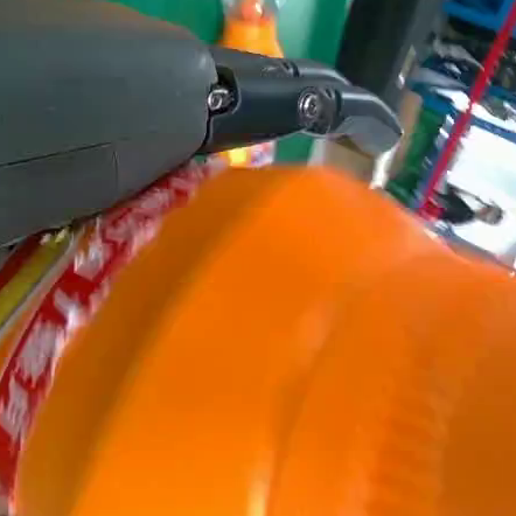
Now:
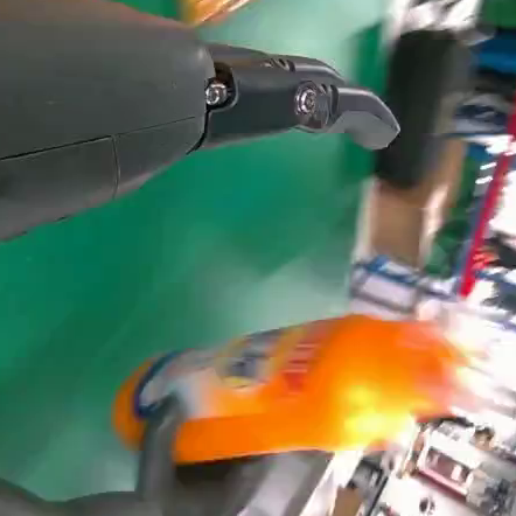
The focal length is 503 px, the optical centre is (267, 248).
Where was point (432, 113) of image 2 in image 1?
[396, 60]
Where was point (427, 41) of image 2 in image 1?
out of view
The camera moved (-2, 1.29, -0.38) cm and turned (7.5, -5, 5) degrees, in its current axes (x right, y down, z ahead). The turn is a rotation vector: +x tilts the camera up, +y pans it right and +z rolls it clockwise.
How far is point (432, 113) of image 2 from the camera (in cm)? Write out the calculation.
Match in image 1: (396, 60)
Lens distortion: small
With the camera's turn undone = (396, 60) rotated by (-7.5, 5, -5) degrees = (424, 116)
Shift in x = 424 - 432 = -8 px, too small to triangulate
Depth by eye ≈ 86.7 cm
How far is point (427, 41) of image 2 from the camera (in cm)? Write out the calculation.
Match in image 1: out of view, so can't triangulate
Depth by eye ≈ 83.3 cm
